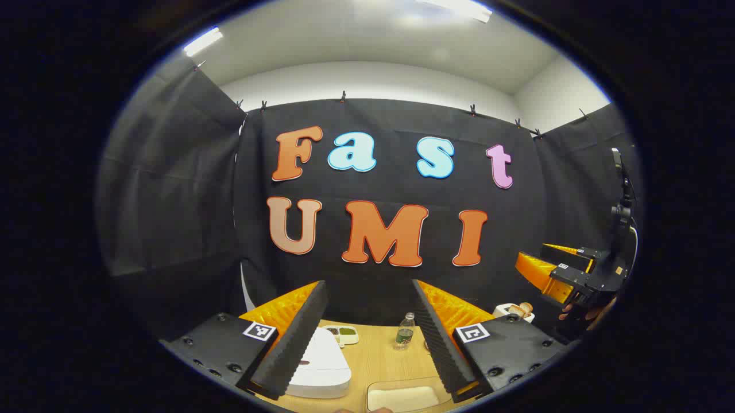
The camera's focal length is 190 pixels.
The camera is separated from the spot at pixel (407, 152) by 77.8 cm.
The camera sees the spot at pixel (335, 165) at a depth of 83.7 cm.
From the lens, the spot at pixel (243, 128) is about 91.8 cm away.
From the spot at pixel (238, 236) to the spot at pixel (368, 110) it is 110.7 cm.
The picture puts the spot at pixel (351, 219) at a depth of 79.4 cm.
